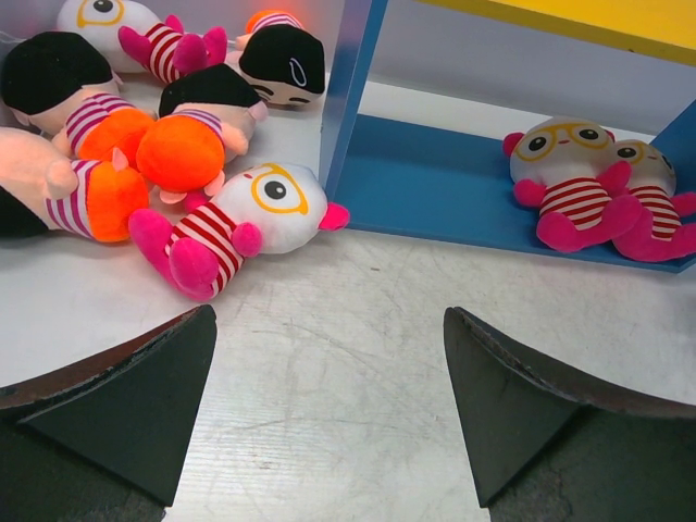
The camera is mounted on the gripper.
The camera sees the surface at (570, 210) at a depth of 510 mm.
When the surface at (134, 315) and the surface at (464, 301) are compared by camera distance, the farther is the surface at (464, 301).
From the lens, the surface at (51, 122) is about 442 mm away.
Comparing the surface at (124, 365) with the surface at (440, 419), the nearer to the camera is the surface at (124, 365).
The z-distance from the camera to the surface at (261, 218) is 395 mm.
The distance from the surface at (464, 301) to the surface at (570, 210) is 174 mm.
